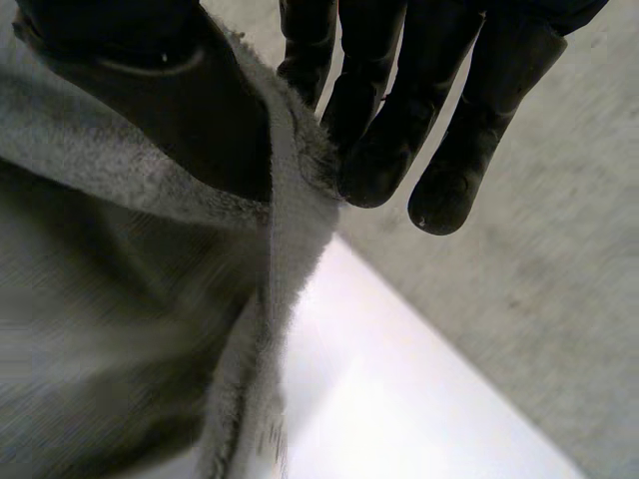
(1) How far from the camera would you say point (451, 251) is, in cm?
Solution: Around 56.3 centimetres.
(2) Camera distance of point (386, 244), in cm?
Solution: Around 60.2 centimetres.
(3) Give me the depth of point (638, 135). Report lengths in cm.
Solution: Around 46.1 centimetres.
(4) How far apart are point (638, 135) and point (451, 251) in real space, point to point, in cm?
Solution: Around 25.6 centimetres.
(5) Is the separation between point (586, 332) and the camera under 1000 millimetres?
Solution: Yes.
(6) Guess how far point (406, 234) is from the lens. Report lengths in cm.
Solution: Around 58.8 centimetres.
